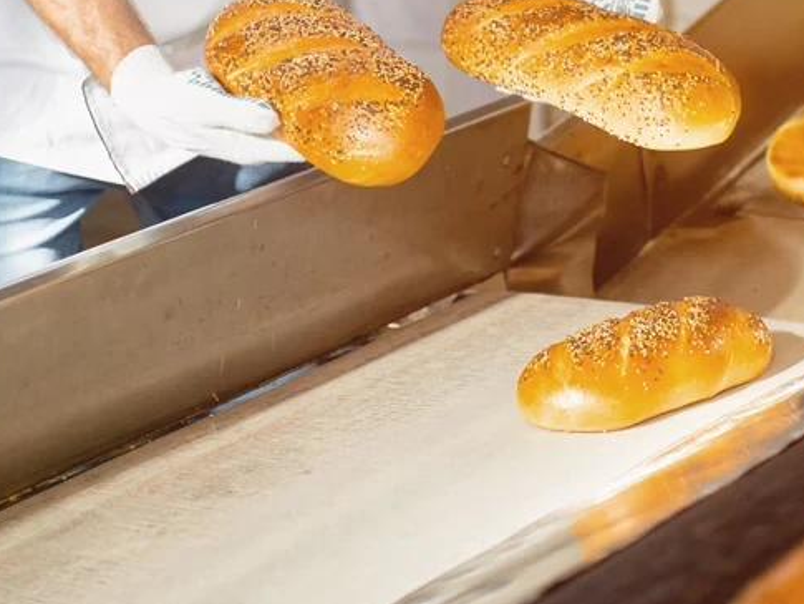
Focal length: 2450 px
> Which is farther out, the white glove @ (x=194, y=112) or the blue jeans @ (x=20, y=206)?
the blue jeans
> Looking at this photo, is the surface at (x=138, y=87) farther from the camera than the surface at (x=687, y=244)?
no
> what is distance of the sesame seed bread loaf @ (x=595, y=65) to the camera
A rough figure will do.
7 ft
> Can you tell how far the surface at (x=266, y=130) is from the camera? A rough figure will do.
6 ft
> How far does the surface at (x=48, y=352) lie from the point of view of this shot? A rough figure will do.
6 ft
